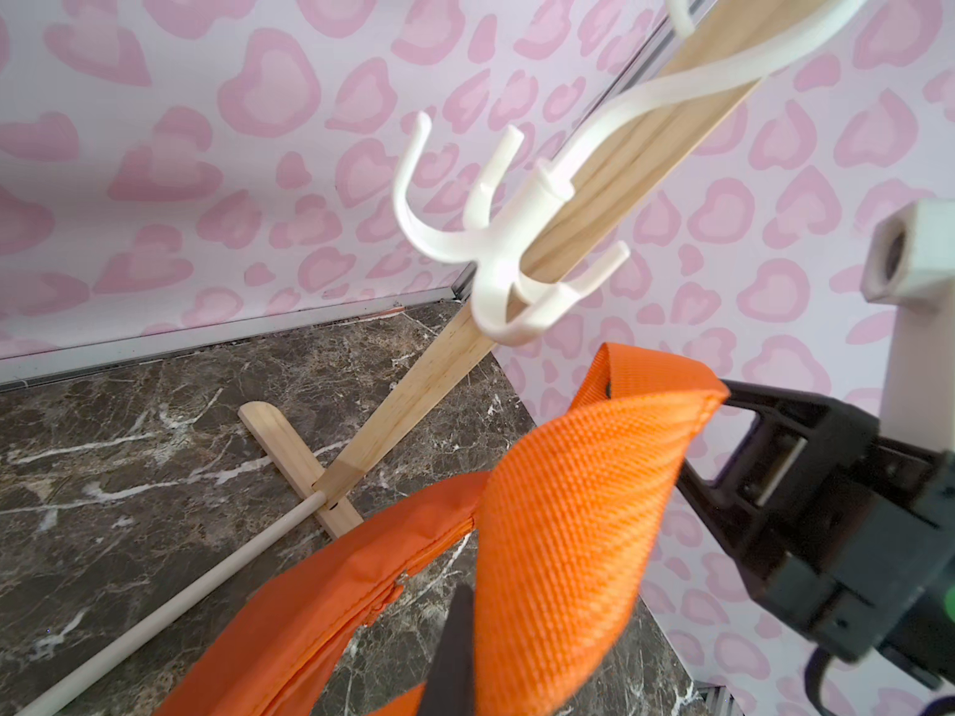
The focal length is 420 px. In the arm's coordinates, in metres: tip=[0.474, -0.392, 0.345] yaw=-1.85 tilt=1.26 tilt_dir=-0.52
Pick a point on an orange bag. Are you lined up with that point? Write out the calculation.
Orange bag: at (548, 632)
Going straight down, the gripper lands at: (479, 604)
Gap right in the picture ≈ -0.008 m (measured parallel to the ground, though from here the point appears right of the landing spot)
Gap up in the picture ≈ -0.011 m
Picture right, in the arm's axes = (cos(yaw), sin(yaw)) = (cos(-1.85), sin(-1.85)) = (-0.276, -0.961)
Picture up, in the arm's axes = (-sin(yaw), cos(yaw)) = (0.961, -0.276)
Move = gap right × picture right + gap up × picture up = -0.008 × (-0.276, -0.961) + (-0.011) × (0.961, -0.276) = (-0.008, 0.011) m
Goal = tip + move = (0.474, -0.392) + (-0.008, 0.011) = (0.466, -0.381) m
Distance to move = √((-0.008)² + 0.011²) = 0.014 m
Lined up (within 0.02 m)? 0.014 < 0.02, so yes
